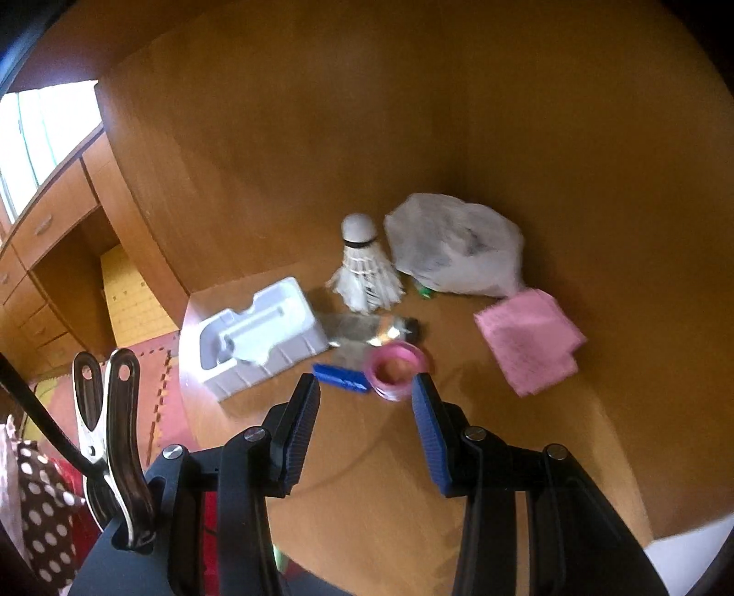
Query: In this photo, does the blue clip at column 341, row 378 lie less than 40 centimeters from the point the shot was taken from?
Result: Yes.
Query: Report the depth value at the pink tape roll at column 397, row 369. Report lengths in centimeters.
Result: Around 20.9 centimeters.
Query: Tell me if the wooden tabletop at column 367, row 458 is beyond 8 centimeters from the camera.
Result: Yes.
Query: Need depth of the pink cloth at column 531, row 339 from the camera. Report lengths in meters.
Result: Around 0.183 meters.
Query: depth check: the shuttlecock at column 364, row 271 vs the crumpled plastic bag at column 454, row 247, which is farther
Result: The shuttlecock.
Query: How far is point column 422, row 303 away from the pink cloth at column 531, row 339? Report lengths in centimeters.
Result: Around 10.7 centimeters.
